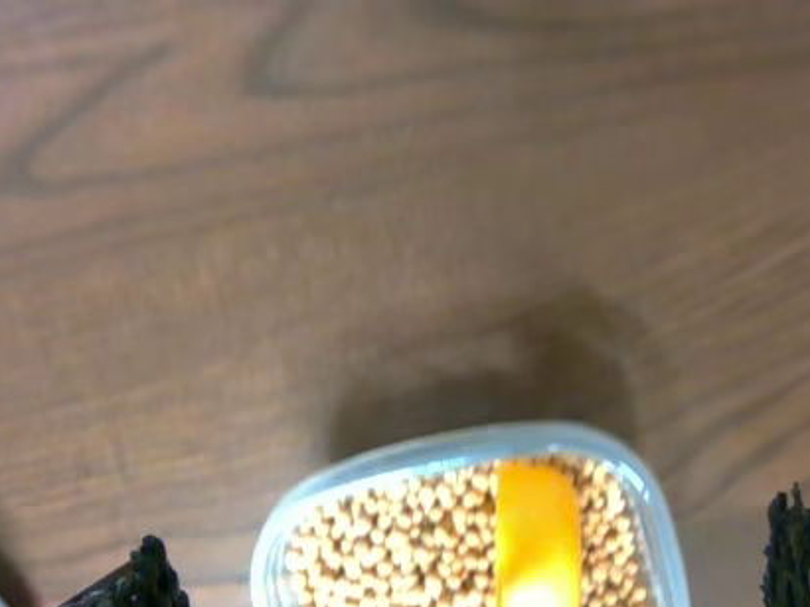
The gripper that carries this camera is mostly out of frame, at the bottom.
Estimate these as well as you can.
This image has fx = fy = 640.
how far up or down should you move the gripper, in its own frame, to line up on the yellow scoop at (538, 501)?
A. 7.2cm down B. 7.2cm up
A. 7.2cm down
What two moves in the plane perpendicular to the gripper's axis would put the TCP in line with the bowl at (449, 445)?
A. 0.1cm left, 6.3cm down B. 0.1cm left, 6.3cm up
A. 0.1cm left, 6.3cm down
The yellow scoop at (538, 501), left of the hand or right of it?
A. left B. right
B. right
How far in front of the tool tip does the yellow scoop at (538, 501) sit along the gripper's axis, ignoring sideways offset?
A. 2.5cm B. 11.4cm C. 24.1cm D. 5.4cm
B. 11.4cm
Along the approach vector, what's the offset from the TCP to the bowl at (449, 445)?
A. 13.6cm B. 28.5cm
A. 13.6cm
